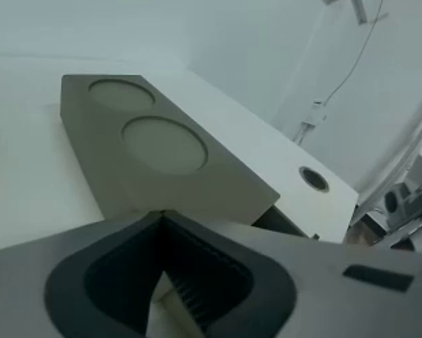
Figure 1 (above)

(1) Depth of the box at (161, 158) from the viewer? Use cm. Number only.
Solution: 17.0
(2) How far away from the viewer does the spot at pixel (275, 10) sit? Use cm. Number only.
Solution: 74.7
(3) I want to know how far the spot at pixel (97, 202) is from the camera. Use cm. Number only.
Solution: 17.3
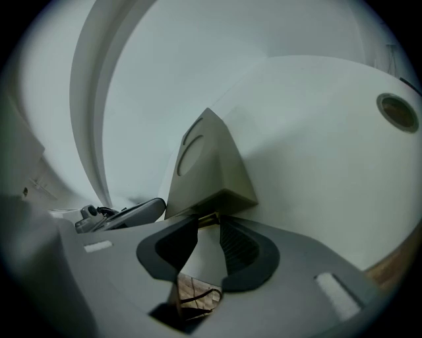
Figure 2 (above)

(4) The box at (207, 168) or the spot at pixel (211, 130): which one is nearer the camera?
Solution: box at (207, 168)
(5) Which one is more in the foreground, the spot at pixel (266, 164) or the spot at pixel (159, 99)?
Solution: spot at pixel (266, 164)
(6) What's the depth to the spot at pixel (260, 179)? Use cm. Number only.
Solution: 11.7
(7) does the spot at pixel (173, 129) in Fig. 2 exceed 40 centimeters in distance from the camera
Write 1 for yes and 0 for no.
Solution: 1
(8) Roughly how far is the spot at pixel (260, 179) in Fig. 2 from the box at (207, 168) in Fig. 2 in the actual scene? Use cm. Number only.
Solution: 6.9
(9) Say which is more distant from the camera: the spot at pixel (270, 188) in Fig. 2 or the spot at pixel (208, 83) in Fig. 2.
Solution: spot at pixel (208, 83) in Fig. 2
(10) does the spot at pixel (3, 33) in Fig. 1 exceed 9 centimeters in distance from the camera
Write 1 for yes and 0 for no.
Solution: 1
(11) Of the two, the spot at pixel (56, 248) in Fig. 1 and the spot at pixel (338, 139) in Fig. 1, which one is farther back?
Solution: spot at pixel (338, 139) in Fig. 1
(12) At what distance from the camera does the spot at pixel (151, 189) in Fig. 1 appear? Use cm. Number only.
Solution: 14.5
